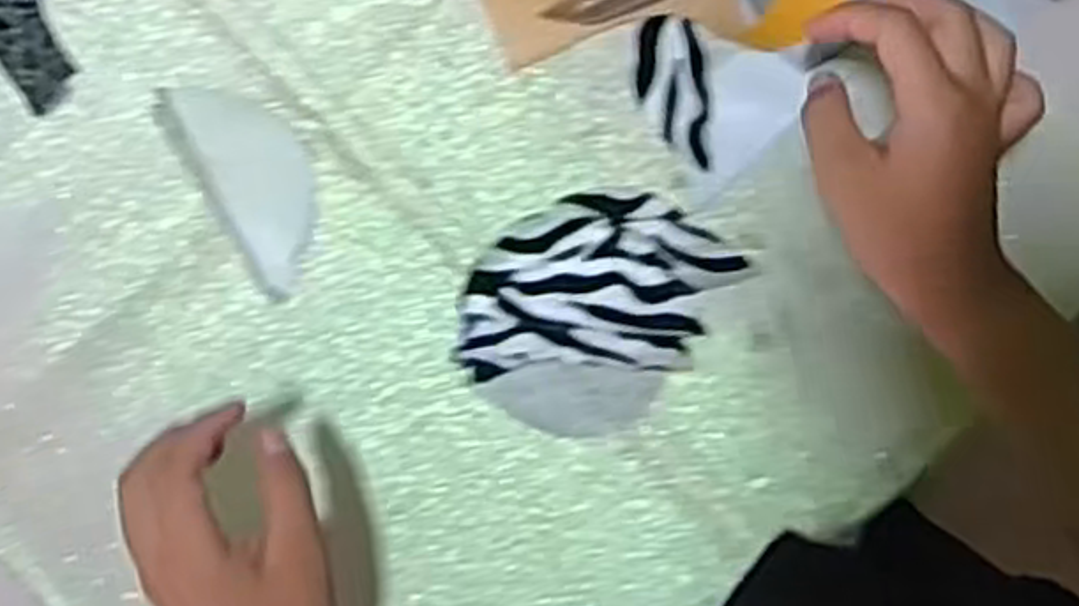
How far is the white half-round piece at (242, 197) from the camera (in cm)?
63.9
